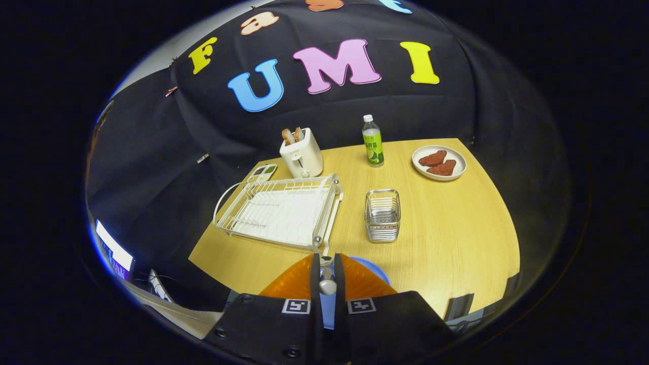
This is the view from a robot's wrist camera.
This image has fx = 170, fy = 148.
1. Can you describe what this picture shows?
A fisheye view shows a gripper over a light table holding a toaster, a white rack, a bottle, a small metal basket and a plate of reddish-brown pieces, with colourful letters on a dark curtain behind.
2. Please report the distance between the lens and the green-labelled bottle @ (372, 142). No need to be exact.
Approx. 503 mm
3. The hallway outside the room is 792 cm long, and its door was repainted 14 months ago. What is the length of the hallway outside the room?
The hallway is 792 cm long.
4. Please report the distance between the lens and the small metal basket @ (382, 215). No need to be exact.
Approx. 390 mm
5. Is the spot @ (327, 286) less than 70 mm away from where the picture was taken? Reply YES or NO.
NO
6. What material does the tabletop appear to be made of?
It appears to be made of light-coloured wood.
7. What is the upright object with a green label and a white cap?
A drink bottle
